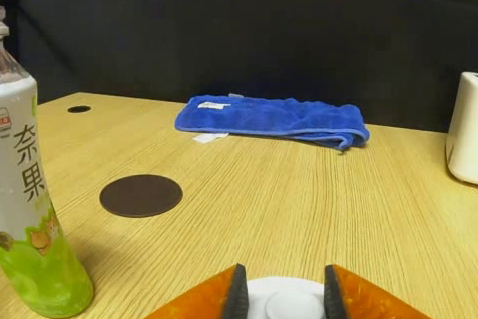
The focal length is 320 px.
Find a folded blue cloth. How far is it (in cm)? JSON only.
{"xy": [272, 119], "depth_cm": 55.1}
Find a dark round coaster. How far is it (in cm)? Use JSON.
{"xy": [139, 195], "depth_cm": 30.7}
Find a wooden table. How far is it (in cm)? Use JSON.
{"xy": [439, 234], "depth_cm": 26.7}
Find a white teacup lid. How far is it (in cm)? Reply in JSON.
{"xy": [294, 311], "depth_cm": 11.1}
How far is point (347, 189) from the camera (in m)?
0.362
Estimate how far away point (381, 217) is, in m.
0.301
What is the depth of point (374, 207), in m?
0.321
